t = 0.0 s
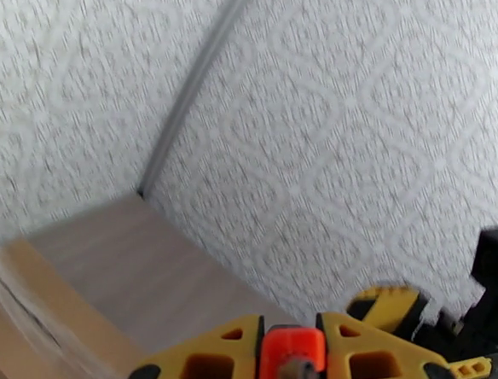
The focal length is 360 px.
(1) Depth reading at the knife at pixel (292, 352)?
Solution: Judging by eye, the knife at pixel (292, 352) is 63 mm from the camera.
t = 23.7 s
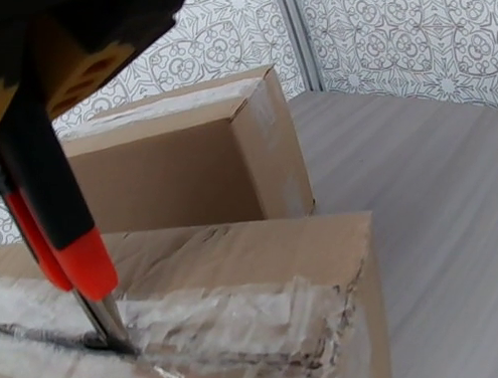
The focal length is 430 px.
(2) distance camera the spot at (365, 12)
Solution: Along the camera's viewing axis, the spot at (365, 12) is 703 mm out.
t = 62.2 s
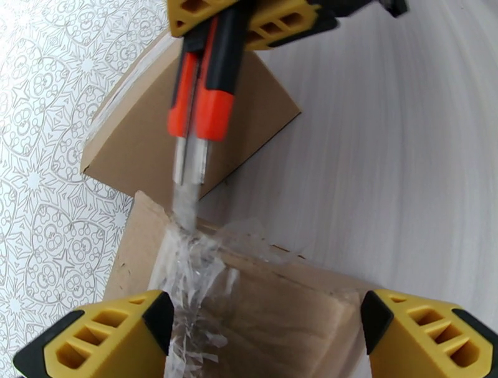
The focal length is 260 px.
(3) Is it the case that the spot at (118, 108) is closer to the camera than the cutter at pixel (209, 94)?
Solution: no
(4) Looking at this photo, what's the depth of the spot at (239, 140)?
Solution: The camera sees the spot at (239, 140) at a depth of 305 mm.
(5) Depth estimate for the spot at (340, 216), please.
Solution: Relative to the camera, the spot at (340, 216) sits at a depth of 238 mm.
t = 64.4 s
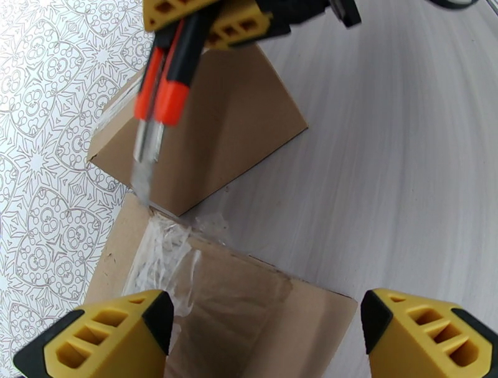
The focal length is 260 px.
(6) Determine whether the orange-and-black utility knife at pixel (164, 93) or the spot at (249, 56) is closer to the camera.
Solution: Checking the orange-and-black utility knife at pixel (164, 93) against the spot at (249, 56), the one with less depth is the orange-and-black utility knife at pixel (164, 93).
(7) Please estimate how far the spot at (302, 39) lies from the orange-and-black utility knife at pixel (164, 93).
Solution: The 3D distance between the spot at (302, 39) and the orange-and-black utility knife at pixel (164, 93) comes to 426 mm.
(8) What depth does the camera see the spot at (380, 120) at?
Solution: Judging by eye, the spot at (380, 120) is 282 mm from the camera.
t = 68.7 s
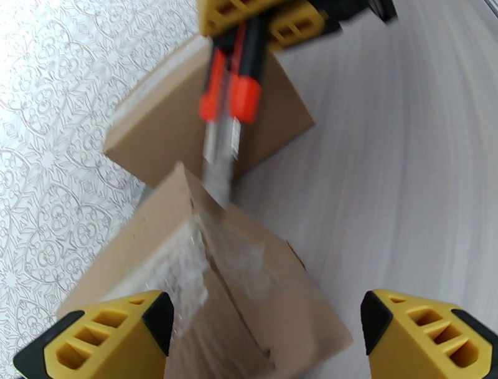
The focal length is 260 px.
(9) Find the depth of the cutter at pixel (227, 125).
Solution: The estimated depth of the cutter at pixel (227, 125) from the camera is 124 mm.
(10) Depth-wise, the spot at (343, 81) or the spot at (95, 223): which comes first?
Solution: Comparing how far the spot at (343, 81) and the spot at (95, 223) are from the camera, the nearer is the spot at (343, 81).
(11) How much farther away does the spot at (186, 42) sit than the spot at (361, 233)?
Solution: Behind the spot at (361, 233), at a greater camera distance, sits the spot at (186, 42), by 63 mm.
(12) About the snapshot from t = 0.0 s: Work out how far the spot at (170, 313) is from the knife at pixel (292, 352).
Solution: In the real scene, the spot at (170, 313) and the knife at pixel (292, 352) are separated by 565 mm, point to point.
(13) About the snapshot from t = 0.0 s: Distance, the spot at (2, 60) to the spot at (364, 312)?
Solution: A straight line from the spot at (2, 60) to the spot at (364, 312) would be 474 mm long.
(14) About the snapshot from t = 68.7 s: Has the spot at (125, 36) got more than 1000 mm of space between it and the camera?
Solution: no
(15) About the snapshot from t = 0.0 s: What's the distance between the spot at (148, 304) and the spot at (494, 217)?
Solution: In the real scene, the spot at (148, 304) and the spot at (494, 217) are separated by 673 mm, point to point.
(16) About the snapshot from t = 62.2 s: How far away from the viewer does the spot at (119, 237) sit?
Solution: The spot at (119, 237) has a depth from the camera of 485 mm.
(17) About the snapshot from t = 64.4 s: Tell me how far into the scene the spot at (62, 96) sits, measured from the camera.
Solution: The spot at (62, 96) lies at roughly 349 mm from the camera.
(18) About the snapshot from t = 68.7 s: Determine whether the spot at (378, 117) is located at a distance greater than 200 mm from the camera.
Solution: yes
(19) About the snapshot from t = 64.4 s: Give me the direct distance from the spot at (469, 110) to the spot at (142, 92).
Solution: As the crow flies, the spot at (469, 110) to the spot at (142, 92) is 325 mm.
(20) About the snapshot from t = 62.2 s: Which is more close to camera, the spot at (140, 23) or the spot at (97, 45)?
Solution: Between the spot at (140, 23) and the spot at (97, 45), the one more in the foreground is the spot at (97, 45).
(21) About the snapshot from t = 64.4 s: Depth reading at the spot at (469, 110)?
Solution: The spot at (469, 110) is at a depth of 224 mm.
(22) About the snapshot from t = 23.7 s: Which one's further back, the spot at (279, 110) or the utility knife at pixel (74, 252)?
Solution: For the spot at (279, 110) versus the utility knife at pixel (74, 252), the deeper object is the spot at (279, 110).
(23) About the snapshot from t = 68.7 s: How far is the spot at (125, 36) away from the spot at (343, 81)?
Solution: The real-world distance between the spot at (125, 36) and the spot at (343, 81) is approximately 466 mm.
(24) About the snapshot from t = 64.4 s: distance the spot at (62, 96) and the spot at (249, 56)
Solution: Taking depth into account, the spot at (62, 96) and the spot at (249, 56) are 382 mm apart.
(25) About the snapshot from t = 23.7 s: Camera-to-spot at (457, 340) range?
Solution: In camera coordinates, the spot at (457, 340) has a depth of 258 mm.
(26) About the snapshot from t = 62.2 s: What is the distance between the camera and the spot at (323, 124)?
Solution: Measured from the camera, the spot at (323, 124) is 286 mm away.
